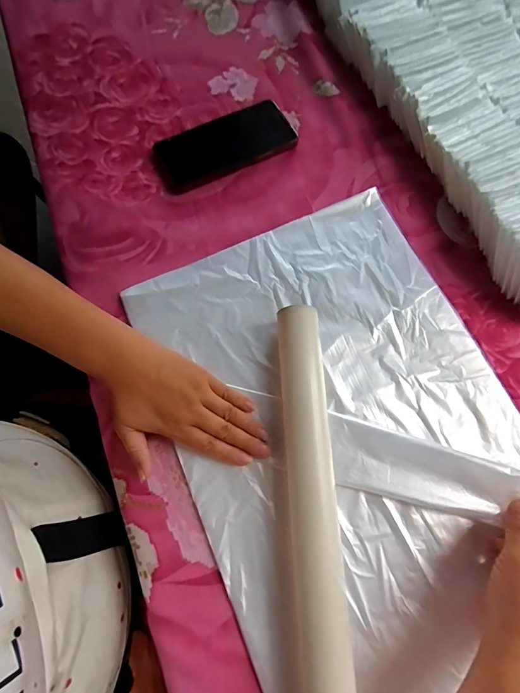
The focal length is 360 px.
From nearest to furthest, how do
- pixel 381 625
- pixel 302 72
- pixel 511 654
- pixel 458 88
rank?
pixel 511 654 → pixel 381 625 → pixel 458 88 → pixel 302 72

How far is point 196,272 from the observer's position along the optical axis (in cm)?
38.9

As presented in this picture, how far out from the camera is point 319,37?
1.580 feet

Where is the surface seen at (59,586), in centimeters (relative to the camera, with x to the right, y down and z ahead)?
(-16.2, 19.4, 29.3)

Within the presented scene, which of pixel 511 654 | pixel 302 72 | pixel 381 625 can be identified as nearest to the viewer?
pixel 511 654

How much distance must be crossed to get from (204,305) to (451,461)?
27.4 cm

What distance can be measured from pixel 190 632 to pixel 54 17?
73.3 centimetres

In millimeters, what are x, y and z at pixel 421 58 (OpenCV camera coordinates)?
(186, -331, 418)

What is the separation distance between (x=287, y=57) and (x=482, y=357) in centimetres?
45.0

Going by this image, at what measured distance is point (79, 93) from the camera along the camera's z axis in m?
0.458

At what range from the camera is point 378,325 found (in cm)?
36.8

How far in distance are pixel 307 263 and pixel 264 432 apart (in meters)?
0.184

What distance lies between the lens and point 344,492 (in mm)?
324

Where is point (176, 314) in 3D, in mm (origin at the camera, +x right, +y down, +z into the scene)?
(-87, -33, 378)

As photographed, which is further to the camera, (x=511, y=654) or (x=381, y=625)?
(x=381, y=625)

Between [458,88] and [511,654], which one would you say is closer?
[511,654]

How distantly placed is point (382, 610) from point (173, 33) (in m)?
0.696

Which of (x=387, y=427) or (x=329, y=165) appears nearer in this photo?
(x=387, y=427)

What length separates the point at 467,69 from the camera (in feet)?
1.371

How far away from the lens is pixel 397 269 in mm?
388

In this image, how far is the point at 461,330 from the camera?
365 millimetres

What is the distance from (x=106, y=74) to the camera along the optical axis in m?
0.470

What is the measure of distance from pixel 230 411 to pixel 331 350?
0.116 m
